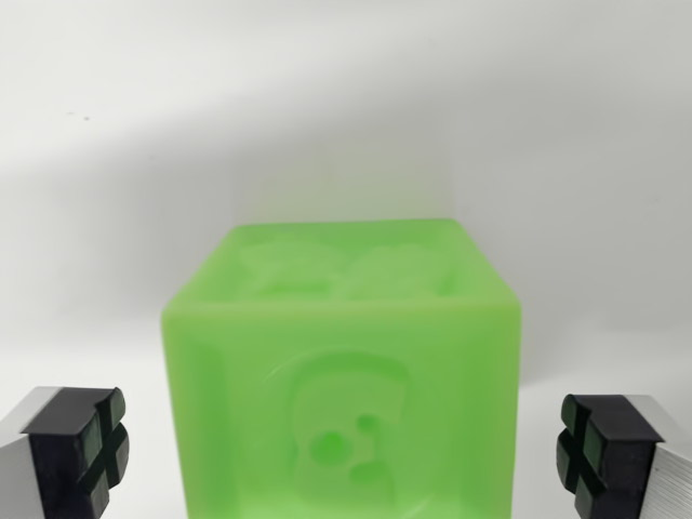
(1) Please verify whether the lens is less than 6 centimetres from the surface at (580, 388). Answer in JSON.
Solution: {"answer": false}
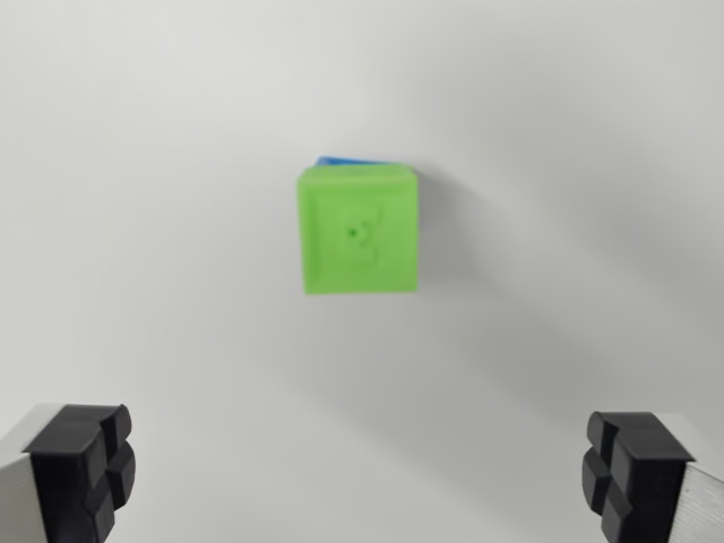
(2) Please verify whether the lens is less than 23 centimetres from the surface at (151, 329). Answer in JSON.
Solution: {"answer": false}
